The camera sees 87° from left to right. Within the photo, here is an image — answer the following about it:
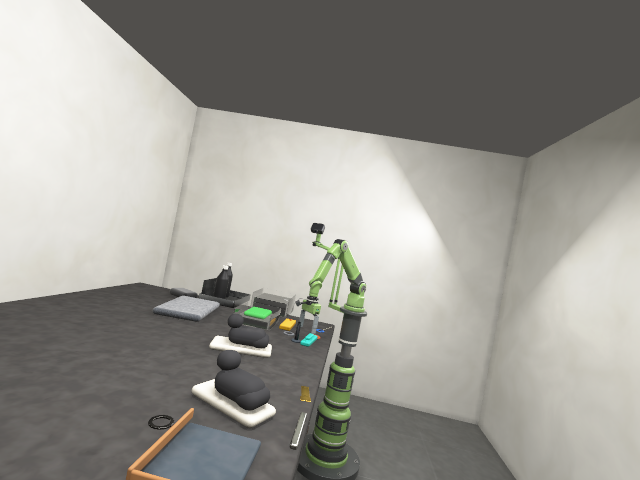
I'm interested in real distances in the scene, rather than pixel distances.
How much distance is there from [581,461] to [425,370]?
1.355 m

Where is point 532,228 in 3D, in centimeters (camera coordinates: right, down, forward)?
(168.6, -9.1, 268.1)

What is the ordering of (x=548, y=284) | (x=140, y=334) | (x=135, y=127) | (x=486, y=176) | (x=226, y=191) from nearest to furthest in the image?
(x=140, y=334) → (x=548, y=284) → (x=135, y=127) → (x=486, y=176) → (x=226, y=191)

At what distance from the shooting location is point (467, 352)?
3000 millimetres

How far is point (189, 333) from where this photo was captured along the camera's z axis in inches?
63.61

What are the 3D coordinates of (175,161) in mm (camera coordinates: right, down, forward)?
(-1345, -731, 3146)

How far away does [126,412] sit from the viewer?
0.900 m

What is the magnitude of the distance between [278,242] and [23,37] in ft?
7.014

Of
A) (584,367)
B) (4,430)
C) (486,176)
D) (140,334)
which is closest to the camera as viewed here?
(4,430)

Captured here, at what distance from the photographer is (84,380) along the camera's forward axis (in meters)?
1.018

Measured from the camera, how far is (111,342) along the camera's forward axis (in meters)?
1.335

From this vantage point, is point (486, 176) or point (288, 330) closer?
point (288, 330)

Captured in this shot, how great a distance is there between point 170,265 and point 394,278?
85.13 inches

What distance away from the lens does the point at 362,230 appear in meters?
3.131

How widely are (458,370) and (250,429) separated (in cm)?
259.3

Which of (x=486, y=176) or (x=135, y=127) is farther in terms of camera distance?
(x=486, y=176)

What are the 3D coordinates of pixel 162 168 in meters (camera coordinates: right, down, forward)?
(-1.385, -0.629, 2.970)

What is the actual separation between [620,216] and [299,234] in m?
2.271

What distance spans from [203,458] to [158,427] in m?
0.179

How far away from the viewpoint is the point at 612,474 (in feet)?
5.065

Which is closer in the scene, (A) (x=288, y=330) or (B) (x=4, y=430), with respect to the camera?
(B) (x=4, y=430)

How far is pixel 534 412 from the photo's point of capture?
2.204 m

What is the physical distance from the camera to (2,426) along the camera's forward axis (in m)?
0.760
